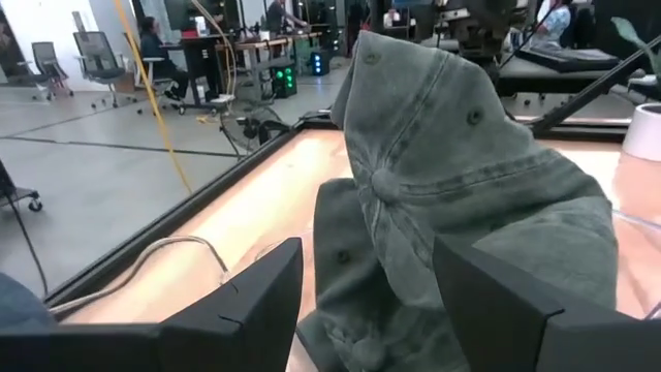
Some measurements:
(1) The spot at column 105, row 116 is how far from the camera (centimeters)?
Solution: 490.0 centimeters
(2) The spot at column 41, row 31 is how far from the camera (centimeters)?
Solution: 499.1 centimeters
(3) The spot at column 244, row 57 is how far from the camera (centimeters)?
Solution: 524.8 centimeters
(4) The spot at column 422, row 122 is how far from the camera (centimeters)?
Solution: 16.6 centimeters
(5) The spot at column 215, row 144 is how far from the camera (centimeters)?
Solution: 355.5 centimeters
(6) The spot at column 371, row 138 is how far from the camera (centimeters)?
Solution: 17.2 centimeters
